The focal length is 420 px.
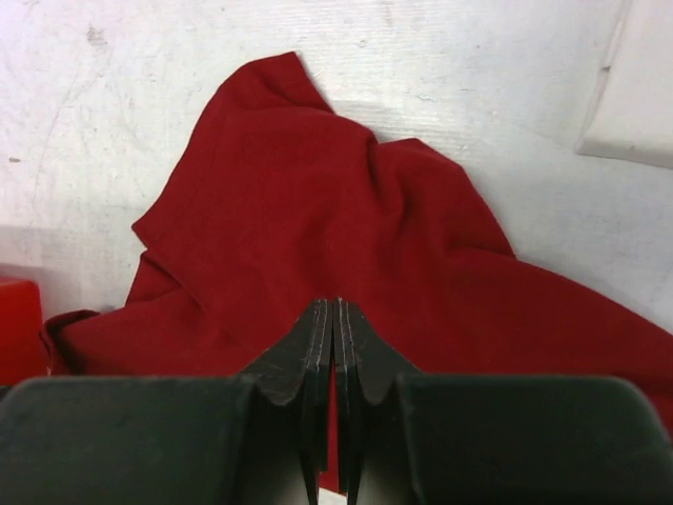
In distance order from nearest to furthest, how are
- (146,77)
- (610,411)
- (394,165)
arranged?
(610,411), (394,165), (146,77)

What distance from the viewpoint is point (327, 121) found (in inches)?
9.48

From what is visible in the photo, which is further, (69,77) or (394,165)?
(69,77)

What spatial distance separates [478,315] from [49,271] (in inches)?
13.65

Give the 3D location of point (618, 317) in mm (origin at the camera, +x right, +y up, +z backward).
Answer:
(152, -35, -219)

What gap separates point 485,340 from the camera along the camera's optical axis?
236 millimetres

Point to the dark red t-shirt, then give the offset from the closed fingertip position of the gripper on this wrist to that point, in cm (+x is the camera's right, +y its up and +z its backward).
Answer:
(294, 210), offset (-2.2, 4.4, -11.7)

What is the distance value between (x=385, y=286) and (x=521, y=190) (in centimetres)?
9.6

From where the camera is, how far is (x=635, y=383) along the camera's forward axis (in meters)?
0.216

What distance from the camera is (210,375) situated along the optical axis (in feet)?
0.952

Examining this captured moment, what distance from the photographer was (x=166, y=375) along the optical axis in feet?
0.970

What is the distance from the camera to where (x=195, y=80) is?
0.940ft

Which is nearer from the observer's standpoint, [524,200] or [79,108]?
[524,200]

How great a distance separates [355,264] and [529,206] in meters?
0.106

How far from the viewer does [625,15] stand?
0.194 m

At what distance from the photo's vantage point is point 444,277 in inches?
9.25

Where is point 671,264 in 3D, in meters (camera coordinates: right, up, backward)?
(0.183, -0.007, -0.222)

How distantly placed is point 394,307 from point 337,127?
0.361 feet
